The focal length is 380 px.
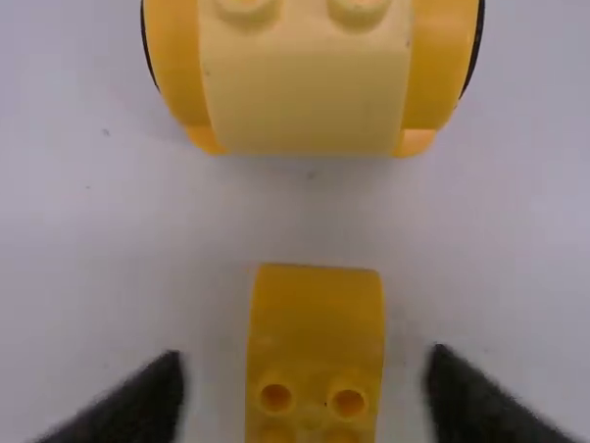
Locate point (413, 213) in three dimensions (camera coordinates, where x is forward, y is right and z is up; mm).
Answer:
(99, 31, 2)

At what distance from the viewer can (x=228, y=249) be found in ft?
0.343

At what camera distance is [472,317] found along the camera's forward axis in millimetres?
103

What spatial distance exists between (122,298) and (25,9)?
7.7cm

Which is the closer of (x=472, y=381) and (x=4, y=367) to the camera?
(x=472, y=381)

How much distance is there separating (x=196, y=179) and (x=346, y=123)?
0.050 metres

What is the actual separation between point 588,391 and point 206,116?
0.125 meters

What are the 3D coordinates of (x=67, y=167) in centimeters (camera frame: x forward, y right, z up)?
(10.4, -6.1, 1.5)

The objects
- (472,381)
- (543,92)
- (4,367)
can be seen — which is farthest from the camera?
(4,367)

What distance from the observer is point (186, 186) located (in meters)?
0.102

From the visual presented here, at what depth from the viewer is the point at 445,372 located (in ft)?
0.264

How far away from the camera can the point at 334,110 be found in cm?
6.4

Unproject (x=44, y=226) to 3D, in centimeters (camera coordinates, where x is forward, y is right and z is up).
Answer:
(10.7, -7.0, -0.2)

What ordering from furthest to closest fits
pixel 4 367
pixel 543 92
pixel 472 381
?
pixel 4 367
pixel 543 92
pixel 472 381

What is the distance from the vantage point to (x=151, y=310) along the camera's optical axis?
109mm

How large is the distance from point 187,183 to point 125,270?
3.1 cm

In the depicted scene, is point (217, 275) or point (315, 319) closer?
point (315, 319)

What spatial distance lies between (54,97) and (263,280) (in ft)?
0.236

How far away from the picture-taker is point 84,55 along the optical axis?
0.098 meters

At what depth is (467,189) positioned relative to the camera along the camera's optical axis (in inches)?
3.82

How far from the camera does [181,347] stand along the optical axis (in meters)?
0.111
